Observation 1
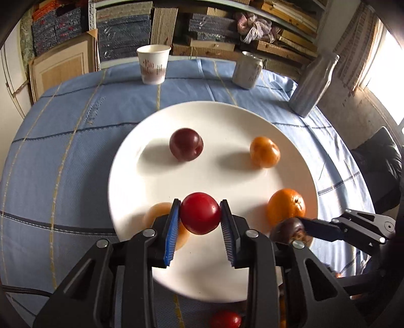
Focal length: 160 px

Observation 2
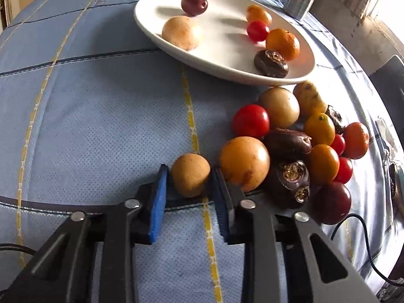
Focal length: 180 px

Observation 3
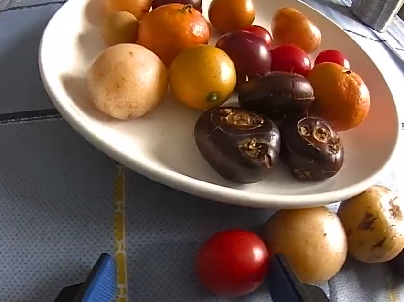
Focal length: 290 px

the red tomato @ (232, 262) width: 29 mm
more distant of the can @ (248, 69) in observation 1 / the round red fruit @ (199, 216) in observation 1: the can
